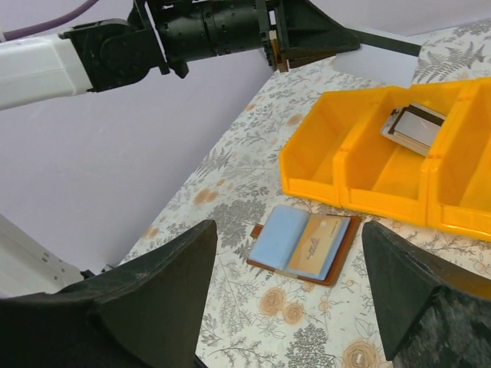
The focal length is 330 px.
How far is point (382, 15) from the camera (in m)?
0.705
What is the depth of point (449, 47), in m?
0.586
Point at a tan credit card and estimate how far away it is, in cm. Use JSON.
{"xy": [317, 238], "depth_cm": 45.6}
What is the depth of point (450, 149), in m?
0.347
